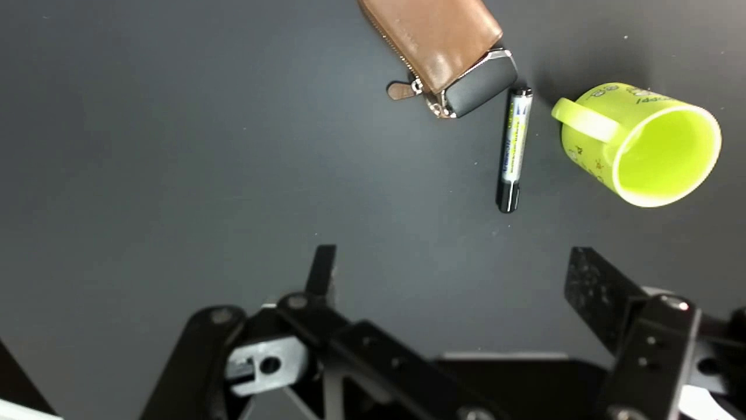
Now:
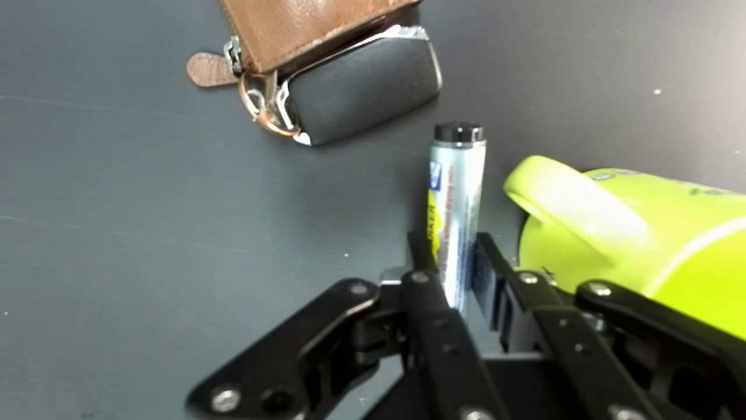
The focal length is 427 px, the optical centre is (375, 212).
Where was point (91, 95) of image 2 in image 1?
[345, 121]
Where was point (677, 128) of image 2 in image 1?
[637, 53]
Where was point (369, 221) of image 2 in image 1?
[486, 143]
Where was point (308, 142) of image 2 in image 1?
[454, 116]
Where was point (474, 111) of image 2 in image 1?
[530, 75]
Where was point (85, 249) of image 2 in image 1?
[352, 193]
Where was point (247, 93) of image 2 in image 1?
[430, 104]
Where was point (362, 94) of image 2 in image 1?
[478, 88]
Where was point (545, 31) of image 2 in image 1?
[560, 26]
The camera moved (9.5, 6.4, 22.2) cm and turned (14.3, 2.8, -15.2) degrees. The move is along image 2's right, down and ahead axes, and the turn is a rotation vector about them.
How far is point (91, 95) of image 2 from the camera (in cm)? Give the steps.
Same point in image 1: (345, 121)
Lens distortion: small
With the camera's turn undone = (345, 121) rotated by (-14.3, -2.8, 15.2) degrees = (336, 220)
Shift in x = 336 - 91 = 245 px
Pixels from centre = 336 - 375 = -39 px
Depth = (focal length * move right - pixels from centre * move ahead) / shift = (427 * 9.5 - (-39) * 22.2) / 245 = (4056.5 - (-865.8)) / 245 = 4922.3 / 245 = 20.1 cm
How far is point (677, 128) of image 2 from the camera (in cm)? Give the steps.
Same point in image 1: (637, 53)
Lens distortion: small
With the camera's turn undone = (637, 53) rotated by (-14.3, -2.8, 15.2) degrees = (616, 233)
Shift in y = 233 - 128 = 105 px
Pixels from centre = 233 - 212 = 21 px
Depth = (focal length * move down - pixels from centre * move ahead) / shift = (427 * 6.4 - 21 * 22.2) / 105 = (2732.8 - 466.2) / 105 = 2266.6 / 105 = 21.6 cm
